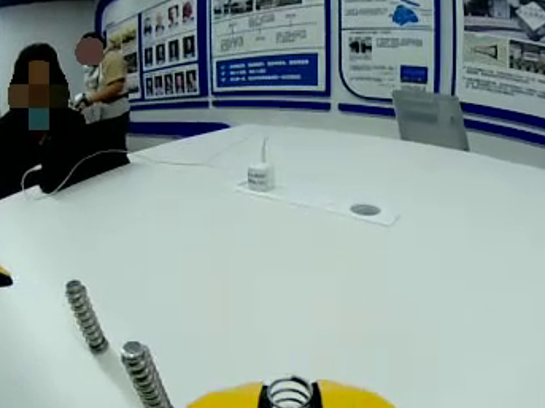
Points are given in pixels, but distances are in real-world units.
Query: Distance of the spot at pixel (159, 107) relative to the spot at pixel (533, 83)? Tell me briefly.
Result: About 345.6 centimeters.
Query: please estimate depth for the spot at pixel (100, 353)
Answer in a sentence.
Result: Its depth is about 20.5 centimeters.
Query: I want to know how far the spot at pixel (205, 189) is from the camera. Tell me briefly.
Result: Roughly 54.2 centimeters.
